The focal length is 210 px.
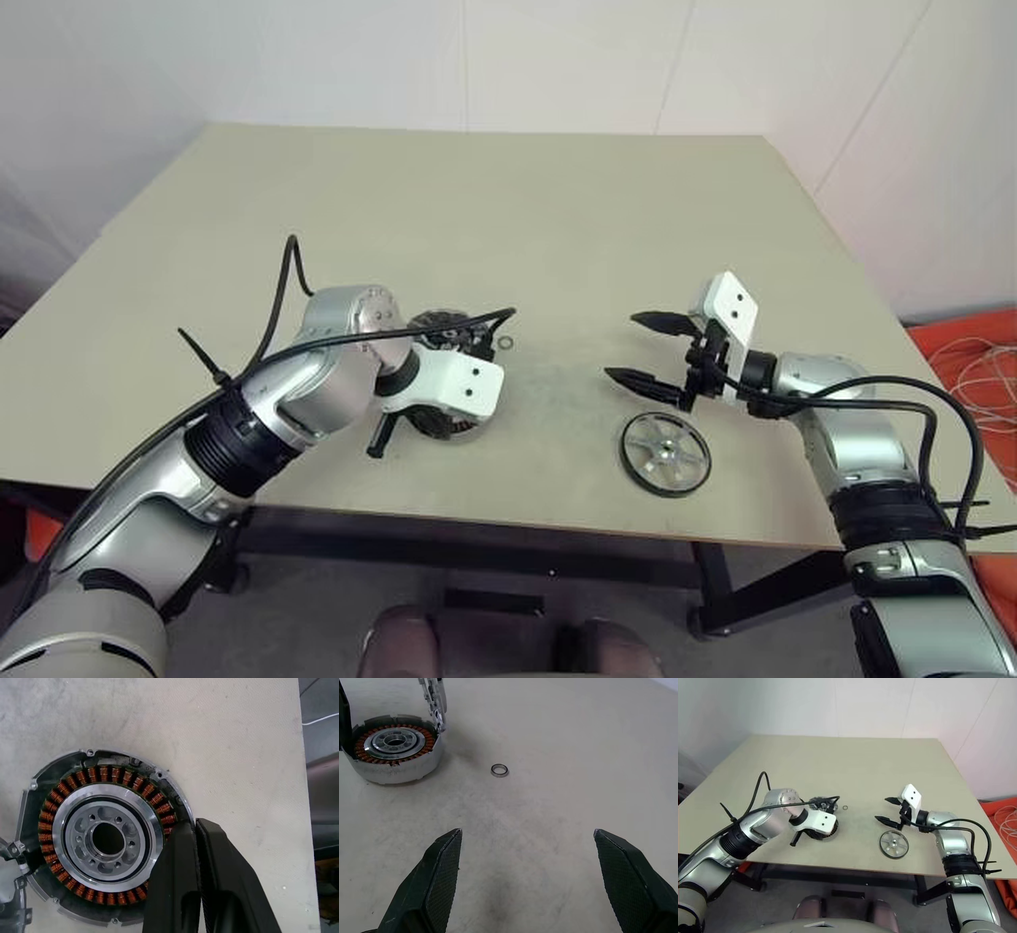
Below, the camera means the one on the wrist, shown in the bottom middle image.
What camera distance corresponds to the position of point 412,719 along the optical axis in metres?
0.239

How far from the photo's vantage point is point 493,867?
0.155 m

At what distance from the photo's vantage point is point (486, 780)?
222 mm

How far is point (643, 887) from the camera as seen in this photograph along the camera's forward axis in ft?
0.217

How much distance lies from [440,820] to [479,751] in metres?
0.112

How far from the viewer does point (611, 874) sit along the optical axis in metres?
0.087

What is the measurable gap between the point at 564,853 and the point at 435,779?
14.4cm

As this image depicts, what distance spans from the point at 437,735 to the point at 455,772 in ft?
0.148

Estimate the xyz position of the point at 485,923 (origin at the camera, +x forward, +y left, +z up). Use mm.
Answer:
(129, 13, -74)

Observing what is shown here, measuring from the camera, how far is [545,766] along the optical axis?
0.249 metres

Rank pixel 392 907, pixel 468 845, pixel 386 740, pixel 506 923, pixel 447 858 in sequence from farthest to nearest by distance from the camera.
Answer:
pixel 386 740 > pixel 468 845 > pixel 506 923 > pixel 447 858 > pixel 392 907

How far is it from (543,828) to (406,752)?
15.0 centimetres

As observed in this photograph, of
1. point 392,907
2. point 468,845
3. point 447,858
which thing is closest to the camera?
point 392,907

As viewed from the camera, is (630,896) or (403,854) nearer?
(630,896)

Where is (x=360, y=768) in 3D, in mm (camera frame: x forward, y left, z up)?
(185, 130, 33)

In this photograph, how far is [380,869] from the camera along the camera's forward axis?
0.479 ft

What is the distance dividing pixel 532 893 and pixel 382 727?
23.2 cm

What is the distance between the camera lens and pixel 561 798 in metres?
0.213

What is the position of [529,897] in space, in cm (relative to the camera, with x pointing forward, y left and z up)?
(14.3, -1.5, -6.3)

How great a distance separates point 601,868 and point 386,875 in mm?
137

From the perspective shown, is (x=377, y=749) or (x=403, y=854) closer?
(x=403, y=854)

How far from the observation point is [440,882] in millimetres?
73

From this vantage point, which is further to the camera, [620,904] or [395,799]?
[395,799]
